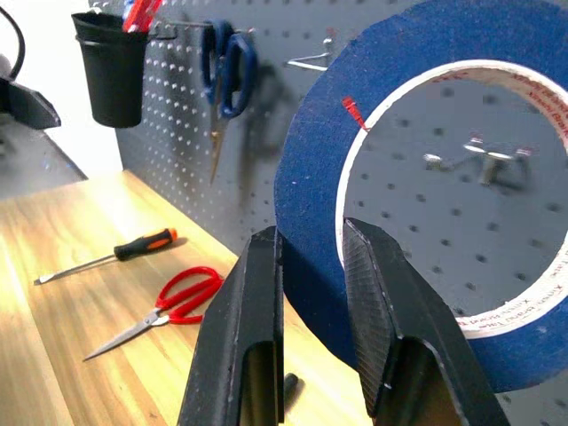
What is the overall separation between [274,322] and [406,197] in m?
0.213

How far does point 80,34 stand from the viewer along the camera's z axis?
37.7cm

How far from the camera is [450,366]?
5.6 centimetres

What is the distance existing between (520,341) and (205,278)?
1.256 feet

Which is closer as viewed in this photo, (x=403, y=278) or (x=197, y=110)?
(x=403, y=278)

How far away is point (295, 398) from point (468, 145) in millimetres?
246

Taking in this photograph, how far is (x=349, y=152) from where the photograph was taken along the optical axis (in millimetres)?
101

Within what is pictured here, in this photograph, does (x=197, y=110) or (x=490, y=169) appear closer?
(x=490, y=169)

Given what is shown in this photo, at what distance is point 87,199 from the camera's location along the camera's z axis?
648 mm

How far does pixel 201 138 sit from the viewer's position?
453 millimetres

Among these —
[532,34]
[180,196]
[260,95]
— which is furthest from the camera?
[180,196]

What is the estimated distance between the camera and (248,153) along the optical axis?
0.384 m

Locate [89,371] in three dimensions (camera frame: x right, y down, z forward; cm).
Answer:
(-18.5, 15.3, 33.1)

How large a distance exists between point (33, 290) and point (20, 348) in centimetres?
10.0

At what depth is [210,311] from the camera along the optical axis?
0.069m

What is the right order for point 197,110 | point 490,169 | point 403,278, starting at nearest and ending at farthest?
point 403,278, point 490,169, point 197,110

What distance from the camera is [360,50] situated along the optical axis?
0.330ft

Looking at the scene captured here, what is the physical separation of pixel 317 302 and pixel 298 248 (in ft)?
0.052

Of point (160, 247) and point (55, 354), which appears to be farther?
point (160, 247)

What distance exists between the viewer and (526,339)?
98mm

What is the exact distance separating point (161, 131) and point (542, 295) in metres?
0.536

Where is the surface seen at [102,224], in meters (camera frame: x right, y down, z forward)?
(-0.292, 0.021, 0.565)

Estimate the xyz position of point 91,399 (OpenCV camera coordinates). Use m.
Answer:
(-0.169, 0.167, 0.306)
